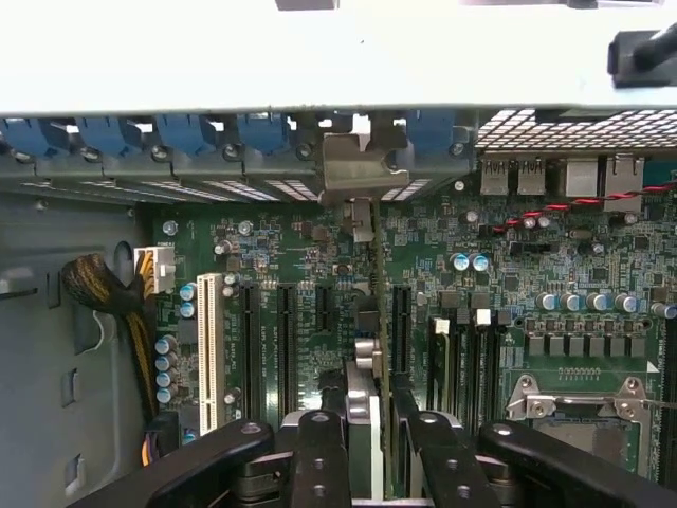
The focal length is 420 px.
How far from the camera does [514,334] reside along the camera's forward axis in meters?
0.221

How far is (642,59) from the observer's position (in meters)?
0.069

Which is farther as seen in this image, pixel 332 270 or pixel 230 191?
pixel 332 270

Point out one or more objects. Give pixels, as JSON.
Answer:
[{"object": "thin green gpu card", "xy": [373, 319]}]

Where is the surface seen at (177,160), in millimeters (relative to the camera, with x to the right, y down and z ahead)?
(-45, -27, 115)

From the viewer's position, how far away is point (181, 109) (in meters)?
0.074

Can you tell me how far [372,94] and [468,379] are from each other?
188 millimetres

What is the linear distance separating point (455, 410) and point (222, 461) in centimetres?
16.3

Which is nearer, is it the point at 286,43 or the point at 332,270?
the point at 286,43

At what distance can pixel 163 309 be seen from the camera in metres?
0.230

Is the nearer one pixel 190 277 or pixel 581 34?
pixel 581 34

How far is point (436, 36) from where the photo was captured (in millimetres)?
70

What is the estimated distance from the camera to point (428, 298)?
0.222 metres

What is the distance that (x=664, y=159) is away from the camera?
19.4 cm

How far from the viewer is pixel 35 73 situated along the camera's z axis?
73 mm

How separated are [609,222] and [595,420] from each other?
0.105m

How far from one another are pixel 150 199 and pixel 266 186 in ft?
0.249

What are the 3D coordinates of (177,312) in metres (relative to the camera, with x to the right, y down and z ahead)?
(-0.088, 0.029, 0.229)
